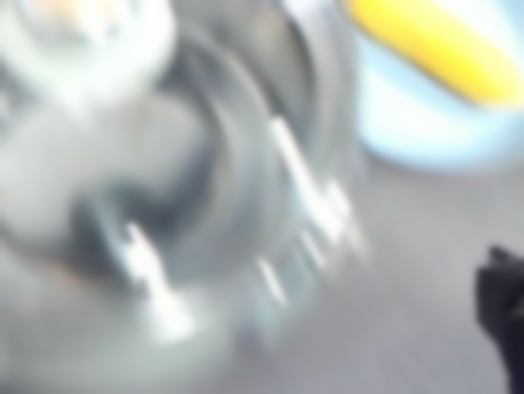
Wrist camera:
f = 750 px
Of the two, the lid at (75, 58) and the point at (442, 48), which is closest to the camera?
lid at (75, 58)
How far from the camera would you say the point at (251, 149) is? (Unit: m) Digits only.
0.419
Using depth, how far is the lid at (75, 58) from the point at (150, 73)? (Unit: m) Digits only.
0.030
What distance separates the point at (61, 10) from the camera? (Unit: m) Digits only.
0.266
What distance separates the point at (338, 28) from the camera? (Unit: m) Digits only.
0.346
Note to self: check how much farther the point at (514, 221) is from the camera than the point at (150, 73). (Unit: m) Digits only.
0.172
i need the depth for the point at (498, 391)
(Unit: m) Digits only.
0.421
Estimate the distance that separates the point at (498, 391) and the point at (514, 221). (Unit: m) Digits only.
0.102
